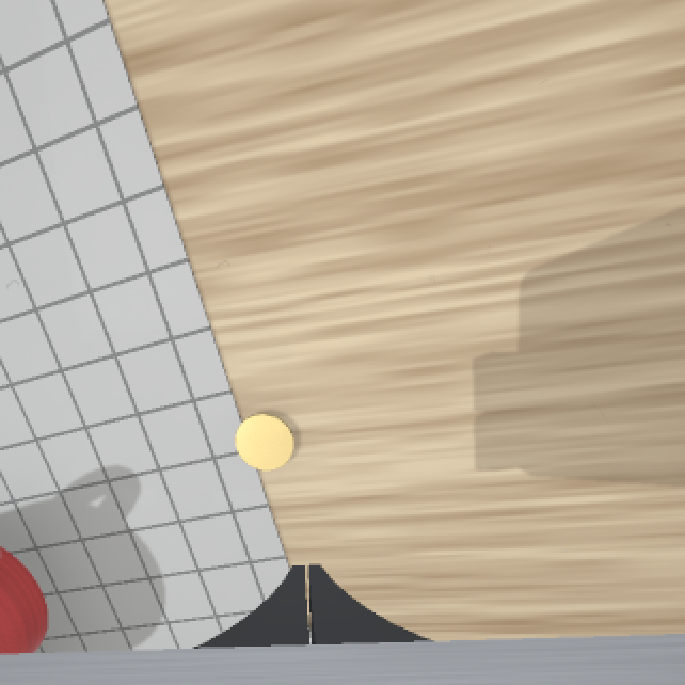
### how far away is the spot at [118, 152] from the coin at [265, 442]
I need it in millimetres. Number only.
100

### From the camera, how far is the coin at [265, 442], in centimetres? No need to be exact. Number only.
17

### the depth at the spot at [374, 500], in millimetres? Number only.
172

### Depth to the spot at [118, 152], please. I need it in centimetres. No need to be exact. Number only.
16

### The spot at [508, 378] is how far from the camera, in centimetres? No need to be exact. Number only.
16

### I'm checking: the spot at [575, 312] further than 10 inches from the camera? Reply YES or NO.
NO

